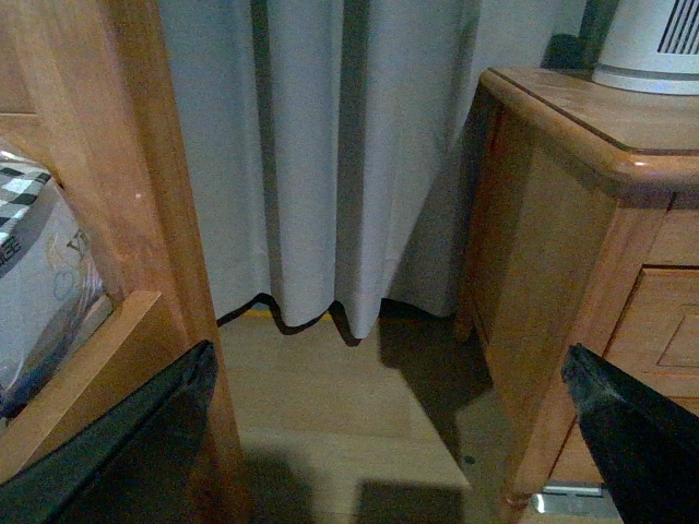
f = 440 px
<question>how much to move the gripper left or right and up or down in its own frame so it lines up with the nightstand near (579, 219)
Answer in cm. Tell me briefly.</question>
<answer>Move 19.4 centimetres right and 8.4 centimetres down.</answer>
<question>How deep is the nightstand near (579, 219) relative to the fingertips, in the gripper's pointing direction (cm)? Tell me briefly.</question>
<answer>Approximately 27.4 centimetres.</answer>
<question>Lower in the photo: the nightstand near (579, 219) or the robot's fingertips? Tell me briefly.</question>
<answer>The robot's fingertips are lower in the photo.</answer>
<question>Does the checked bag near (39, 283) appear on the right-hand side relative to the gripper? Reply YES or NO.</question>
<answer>NO</answer>
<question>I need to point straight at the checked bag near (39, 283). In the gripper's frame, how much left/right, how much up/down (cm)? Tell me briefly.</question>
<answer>Go 19.3 centimetres left and 6.7 centimetres down.</answer>
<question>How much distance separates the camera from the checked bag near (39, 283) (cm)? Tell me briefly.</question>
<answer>The depth is 25.7 centimetres.</answer>
